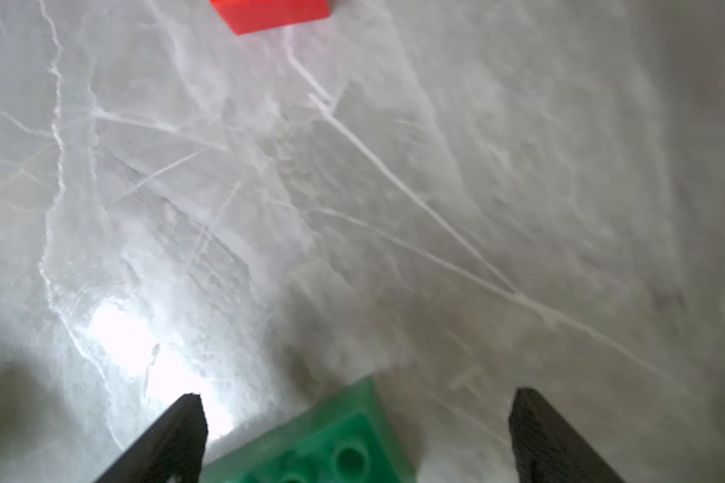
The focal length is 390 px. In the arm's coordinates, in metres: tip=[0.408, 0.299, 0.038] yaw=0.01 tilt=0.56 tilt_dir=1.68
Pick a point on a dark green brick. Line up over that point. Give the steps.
Dark green brick: pixel (306, 480)
Where the gripper would land: (353, 398)
Gap right in the picture ≈ -0.011 m
Gap up in the picture ≈ -0.017 m
Picture right, in the arm's axes = (cos(yaw), sin(yaw)) = (cos(0.01), sin(0.01)) = (1.000, 0.010)
Picture up, in the arm's axes = (-sin(yaw), cos(yaw)) = (-0.010, 1.000)
Move = gap right × picture right + gap up × picture up = -0.011 × (1.000, 0.010) + (-0.017) × (-0.010, 1.000) = (-0.011, -0.017) m
Target = tip + move = (0.408, 0.299) + (-0.011, -0.017) = (0.397, 0.282) m
Length of the move = √((-0.011)² + (-0.017)²) = 0.02025 m
Already lined up (within 0.02 m)? 0.02025 ≥ 0.02, so no
